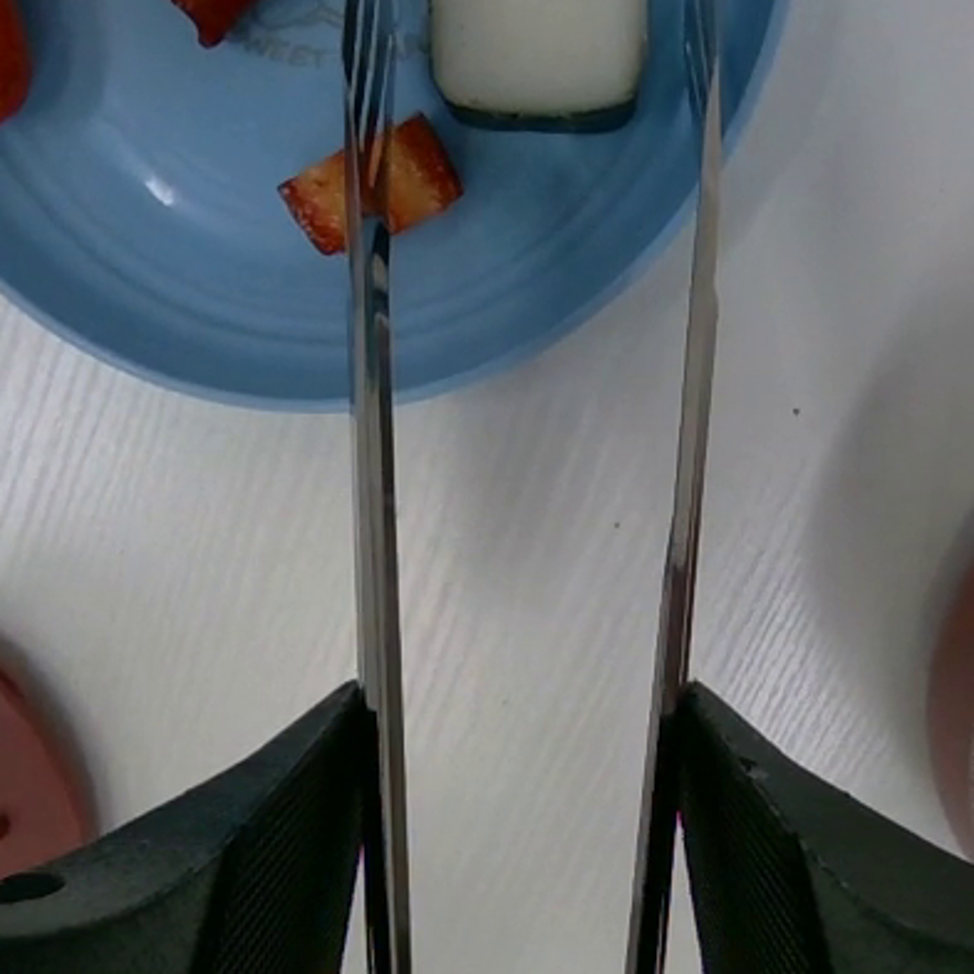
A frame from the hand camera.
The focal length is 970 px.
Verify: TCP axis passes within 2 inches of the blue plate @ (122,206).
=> No
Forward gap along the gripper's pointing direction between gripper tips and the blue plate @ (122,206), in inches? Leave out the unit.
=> 5
